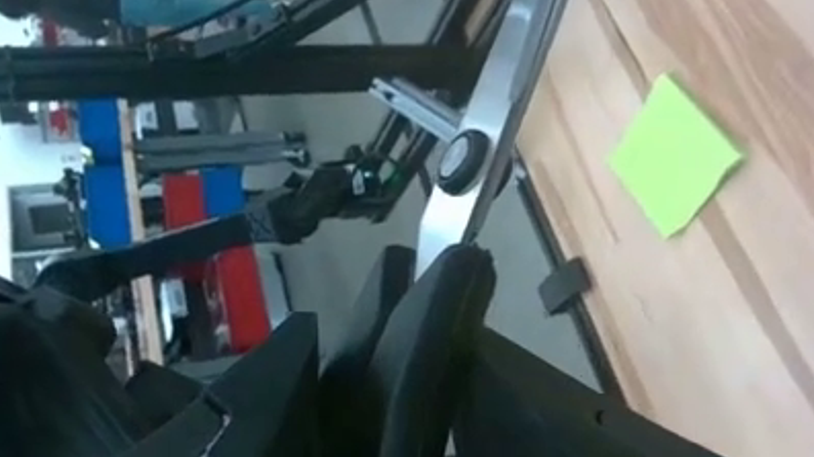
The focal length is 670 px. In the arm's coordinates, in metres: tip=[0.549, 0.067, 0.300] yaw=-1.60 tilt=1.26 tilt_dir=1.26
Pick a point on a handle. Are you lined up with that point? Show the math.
Handle: at (493, 103)
Going straight down, the gripper lands at: (383, 337)
Error right in the picture ≈ -0.001 m
Error up in the picture ≈ 0.038 m
Picture right, in the arm's axes = (cos(yaw), sin(yaw)) = (cos(-1.60), sin(-1.60)) = (-0.029, -1.000)
Picture up, in the arm's axes = (-sin(yaw), cos(yaw)) = (1.000, -0.029)
Move = error right × picture right + error up × picture up = -0.001 × (-0.029, -1.000) + 0.038 × (1.000, -0.029) = (0.038, 0.000) m
Goal = tip + move = (0.549, 0.067) + (0.038, 0.000) = (0.587, 0.067) m
Length of the move = √(0.038² + 0.000²) = 0.038 m
Lined up (within 0.02 m)? 0.038 ≥ 0.02, so no
